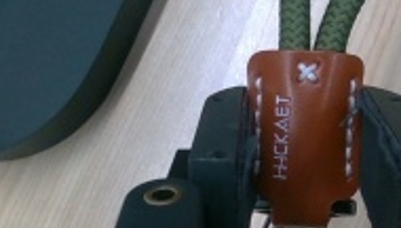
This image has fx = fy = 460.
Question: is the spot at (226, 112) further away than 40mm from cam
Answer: Yes

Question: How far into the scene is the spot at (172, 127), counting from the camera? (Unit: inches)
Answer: Around 10.0in

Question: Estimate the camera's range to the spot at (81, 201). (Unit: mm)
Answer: Around 260mm

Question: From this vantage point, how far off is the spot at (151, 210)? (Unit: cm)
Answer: Around 7.4cm

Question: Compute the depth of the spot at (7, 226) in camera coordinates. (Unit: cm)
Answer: Around 26.9cm

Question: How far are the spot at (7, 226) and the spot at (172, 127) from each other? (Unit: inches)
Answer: Around 4.2in

